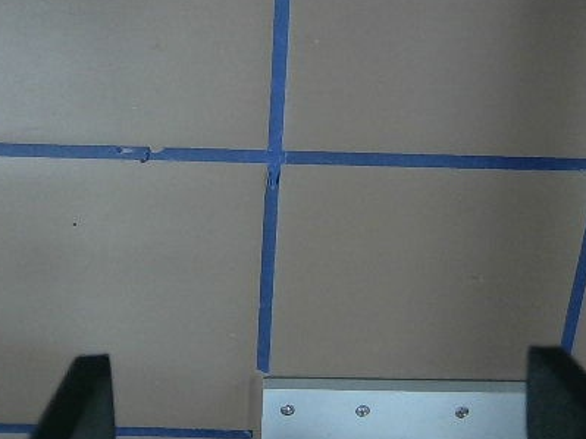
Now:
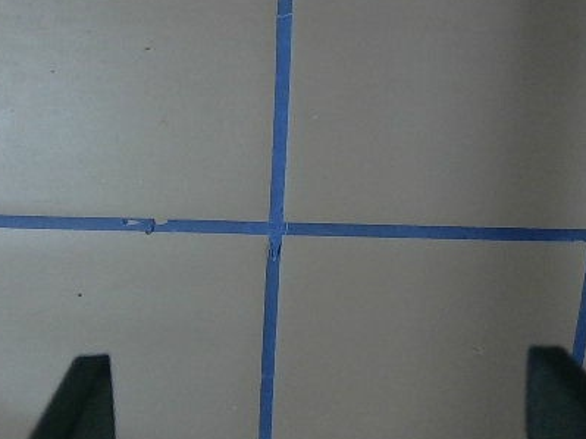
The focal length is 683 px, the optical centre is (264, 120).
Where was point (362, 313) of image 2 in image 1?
[361, 242]
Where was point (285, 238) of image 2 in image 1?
[284, 167]
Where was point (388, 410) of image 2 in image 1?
[386, 338]
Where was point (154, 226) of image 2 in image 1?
[150, 155]
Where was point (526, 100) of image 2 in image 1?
[538, 24]
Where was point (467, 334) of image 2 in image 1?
[468, 263]
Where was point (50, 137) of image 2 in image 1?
[39, 61]
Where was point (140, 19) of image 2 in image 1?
out of view
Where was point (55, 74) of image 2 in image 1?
out of view
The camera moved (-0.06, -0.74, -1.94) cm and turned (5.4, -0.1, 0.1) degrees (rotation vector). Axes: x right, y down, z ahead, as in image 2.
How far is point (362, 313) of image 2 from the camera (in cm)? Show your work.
In image 1: (361, 242)
Lens distortion: small
Corrected for the turn = (361, 242) rotated by (-5.4, 0.1, -0.1) degrees = (365, 310)
Parallax in x = 365 - 362 = 3 px, too small to triangulate
Estimated depth ≈ 51.7 cm
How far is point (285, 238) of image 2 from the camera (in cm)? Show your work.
In image 1: (284, 167)
Lens distortion: small
Corrected for the turn = (284, 167) rotated by (-5.4, 0.1, -0.1) degrees = (286, 232)
Parallax in y = 232 - 238 = -6 px, too small to triangulate
Estimated depth ≈ 50.2 cm
